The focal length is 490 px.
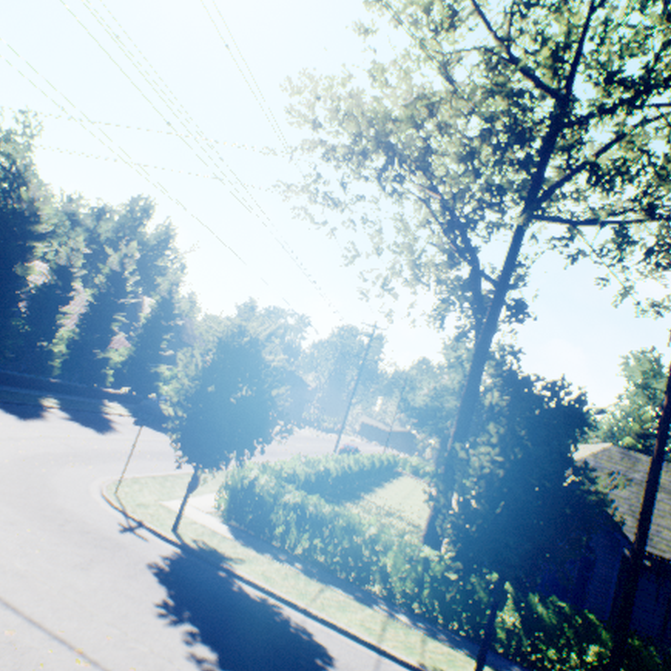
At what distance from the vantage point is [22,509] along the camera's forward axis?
36.8 ft

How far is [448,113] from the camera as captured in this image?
1989 cm

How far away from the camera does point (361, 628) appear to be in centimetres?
1206

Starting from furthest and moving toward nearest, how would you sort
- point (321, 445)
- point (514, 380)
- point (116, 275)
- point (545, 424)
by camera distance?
point (321, 445) → point (116, 275) → point (514, 380) → point (545, 424)

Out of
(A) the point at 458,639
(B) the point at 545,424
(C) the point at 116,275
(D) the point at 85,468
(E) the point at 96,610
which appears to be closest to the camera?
(E) the point at 96,610

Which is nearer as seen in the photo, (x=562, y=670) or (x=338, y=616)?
(x=338, y=616)

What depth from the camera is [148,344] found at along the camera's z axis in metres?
38.4

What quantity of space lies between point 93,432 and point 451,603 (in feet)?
54.3

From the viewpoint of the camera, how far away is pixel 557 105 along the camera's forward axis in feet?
48.8

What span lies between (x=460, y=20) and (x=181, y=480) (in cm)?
1907

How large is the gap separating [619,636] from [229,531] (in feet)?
32.7

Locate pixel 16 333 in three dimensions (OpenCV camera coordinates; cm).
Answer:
(-1720, -11, 2496)

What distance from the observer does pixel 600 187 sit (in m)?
16.9

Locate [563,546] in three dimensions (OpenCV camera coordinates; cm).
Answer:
(478, 446, 1140)

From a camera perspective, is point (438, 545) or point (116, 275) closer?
point (438, 545)

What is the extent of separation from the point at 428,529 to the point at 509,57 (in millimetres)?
15503

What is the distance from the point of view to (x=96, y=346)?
3251cm

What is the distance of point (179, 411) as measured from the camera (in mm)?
14116

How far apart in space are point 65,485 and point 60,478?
51 cm

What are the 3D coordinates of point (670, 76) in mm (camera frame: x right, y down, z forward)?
(9211, -7268, 14247)

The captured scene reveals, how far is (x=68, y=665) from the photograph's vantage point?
6.96m

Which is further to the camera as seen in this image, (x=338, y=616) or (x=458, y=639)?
(x=458, y=639)

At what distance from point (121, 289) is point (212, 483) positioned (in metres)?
17.8
